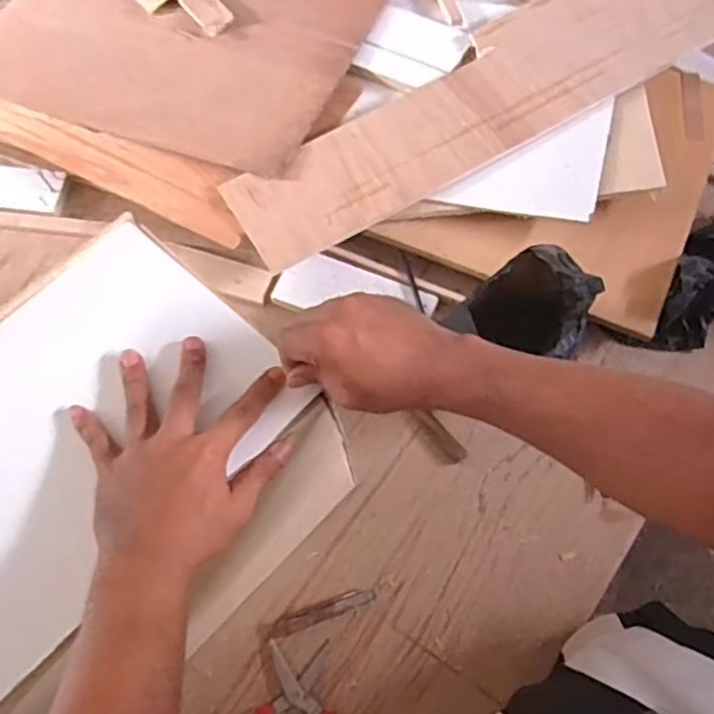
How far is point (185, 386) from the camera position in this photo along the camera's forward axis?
1.667ft

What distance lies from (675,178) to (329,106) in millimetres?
472

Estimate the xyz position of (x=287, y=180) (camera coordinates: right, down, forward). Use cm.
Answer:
(-8.2, -22.1, 88.9)

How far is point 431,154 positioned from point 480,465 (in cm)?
40.7

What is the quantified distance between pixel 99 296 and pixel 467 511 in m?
0.450

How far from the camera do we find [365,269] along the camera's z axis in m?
0.895

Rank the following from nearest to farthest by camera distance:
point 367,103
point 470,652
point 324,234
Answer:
point 470,652 < point 324,234 < point 367,103

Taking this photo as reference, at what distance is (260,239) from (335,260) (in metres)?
0.100

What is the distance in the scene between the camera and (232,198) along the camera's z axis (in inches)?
35.06

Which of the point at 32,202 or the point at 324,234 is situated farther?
the point at 32,202

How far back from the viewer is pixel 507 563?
738mm

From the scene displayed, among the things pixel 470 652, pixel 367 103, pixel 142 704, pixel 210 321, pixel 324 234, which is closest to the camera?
pixel 142 704

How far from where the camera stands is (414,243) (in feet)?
2.882

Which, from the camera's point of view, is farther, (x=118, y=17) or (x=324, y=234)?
(x=118, y=17)

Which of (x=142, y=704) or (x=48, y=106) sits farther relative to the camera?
(x=48, y=106)

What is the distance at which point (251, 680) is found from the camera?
71.1 cm

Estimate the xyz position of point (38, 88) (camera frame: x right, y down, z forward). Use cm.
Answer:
(-42.9, -36.4, 102.0)

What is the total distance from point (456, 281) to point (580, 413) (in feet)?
1.633

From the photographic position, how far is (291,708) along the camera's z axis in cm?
69.3

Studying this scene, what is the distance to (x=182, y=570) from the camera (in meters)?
0.434

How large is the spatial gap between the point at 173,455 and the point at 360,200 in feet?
1.643

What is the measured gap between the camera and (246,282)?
0.920m

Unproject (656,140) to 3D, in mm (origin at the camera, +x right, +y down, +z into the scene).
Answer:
(405, -289, 869)
